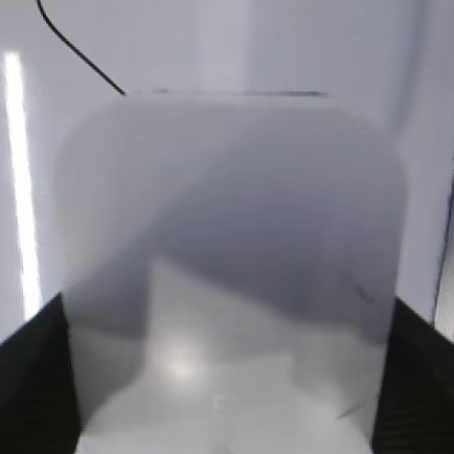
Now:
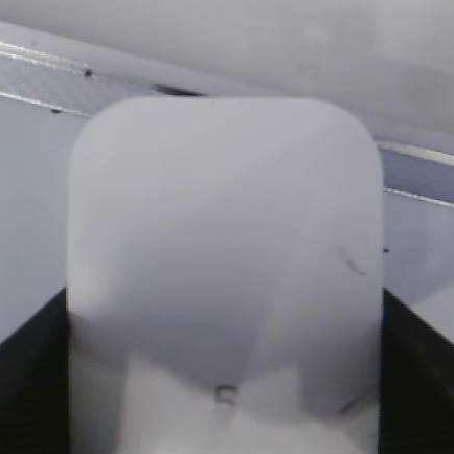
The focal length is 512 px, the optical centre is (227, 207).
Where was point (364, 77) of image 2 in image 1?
out of view
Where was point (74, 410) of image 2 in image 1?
moved
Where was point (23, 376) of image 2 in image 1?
on the gripper
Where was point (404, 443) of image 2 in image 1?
on the gripper
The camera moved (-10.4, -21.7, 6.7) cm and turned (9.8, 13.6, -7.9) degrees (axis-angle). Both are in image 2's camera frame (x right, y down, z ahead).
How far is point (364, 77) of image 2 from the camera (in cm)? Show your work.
In image 1: out of view, so can't triangulate
Depth by eye ~ 12.9 cm
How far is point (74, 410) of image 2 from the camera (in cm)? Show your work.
In image 1: it moved, so can't triangulate
Depth by eye ~ 9.9 cm
